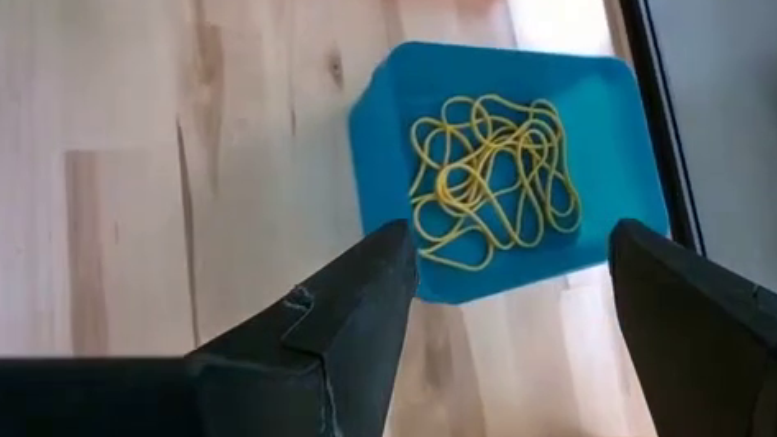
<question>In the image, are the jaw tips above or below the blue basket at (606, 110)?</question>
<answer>below</answer>
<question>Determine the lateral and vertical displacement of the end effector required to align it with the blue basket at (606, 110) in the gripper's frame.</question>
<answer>right: 8.2 centimetres, down: 4.6 centimetres</answer>
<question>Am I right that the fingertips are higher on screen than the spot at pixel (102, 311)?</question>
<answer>yep</answer>
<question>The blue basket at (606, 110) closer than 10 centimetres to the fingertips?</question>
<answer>nope</answer>
